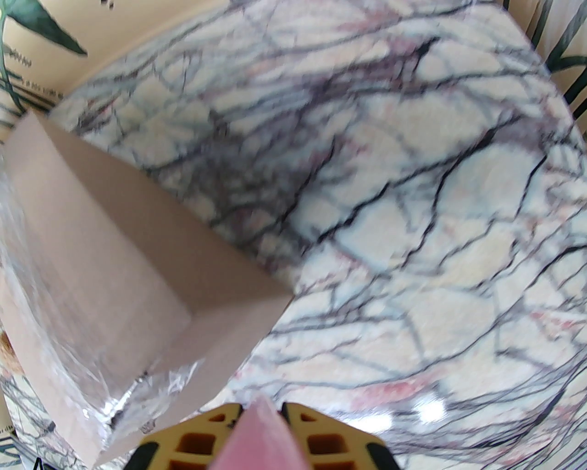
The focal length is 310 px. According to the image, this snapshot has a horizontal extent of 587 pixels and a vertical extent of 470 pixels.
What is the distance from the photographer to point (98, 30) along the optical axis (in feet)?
1.11

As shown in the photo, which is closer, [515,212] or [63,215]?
[63,215]

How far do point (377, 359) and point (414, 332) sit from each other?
38 mm

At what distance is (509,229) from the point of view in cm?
20.2

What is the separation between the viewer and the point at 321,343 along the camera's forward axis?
24.6cm

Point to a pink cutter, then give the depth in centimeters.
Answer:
(259, 435), 6.4 centimeters

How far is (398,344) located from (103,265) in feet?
0.73

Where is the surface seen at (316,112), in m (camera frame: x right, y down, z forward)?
(0.049, -0.118, 0.272)

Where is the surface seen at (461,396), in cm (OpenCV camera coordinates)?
(17.4, 13.9, 19.7)

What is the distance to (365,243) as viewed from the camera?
0.803 ft

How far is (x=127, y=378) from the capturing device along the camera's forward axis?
0.11 m

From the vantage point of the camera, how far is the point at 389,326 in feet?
0.75

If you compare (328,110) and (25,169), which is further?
(328,110)

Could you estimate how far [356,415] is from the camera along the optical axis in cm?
22.6

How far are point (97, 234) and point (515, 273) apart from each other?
1.003 feet

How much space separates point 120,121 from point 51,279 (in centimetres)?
30.5

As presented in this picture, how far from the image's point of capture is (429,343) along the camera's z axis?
216mm

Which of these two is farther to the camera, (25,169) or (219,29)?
(219,29)
